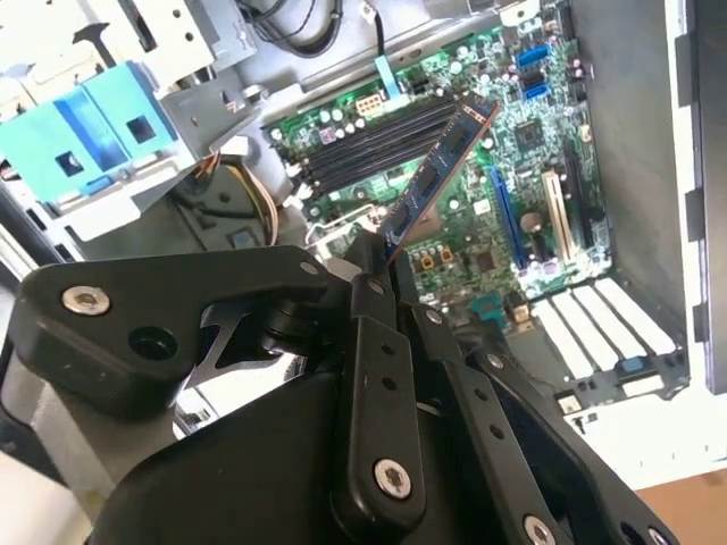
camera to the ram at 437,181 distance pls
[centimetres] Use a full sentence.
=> From where the picture was taken, the ram at 437,181 is about 13.8 centimetres away.
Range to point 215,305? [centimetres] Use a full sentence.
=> Looking through the camera, point 215,305 is about 8.8 centimetres away.
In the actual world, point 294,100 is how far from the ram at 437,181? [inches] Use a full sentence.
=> Measured in 3D, the distance from point 294,100 to the ram at 437,181 is 10.2 inches.
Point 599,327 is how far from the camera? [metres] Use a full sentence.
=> The range from the camera to point 599,327 is 0.381 metres.
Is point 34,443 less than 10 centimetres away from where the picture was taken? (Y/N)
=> Y.
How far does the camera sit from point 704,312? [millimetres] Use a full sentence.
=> Measured from the camera, point 704,312 is 264 millimetres away.
